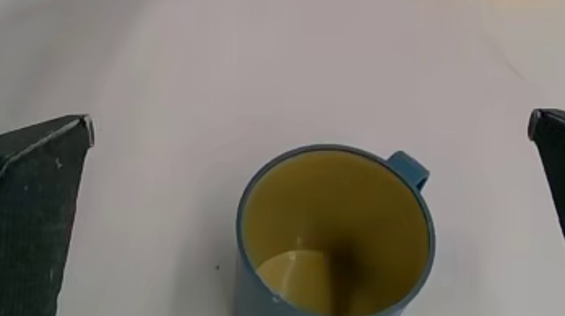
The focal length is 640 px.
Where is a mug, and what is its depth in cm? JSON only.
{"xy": [335, 229], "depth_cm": 31.0}
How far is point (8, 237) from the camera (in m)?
0.072
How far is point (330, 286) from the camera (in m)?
0.320
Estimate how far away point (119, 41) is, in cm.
42.5
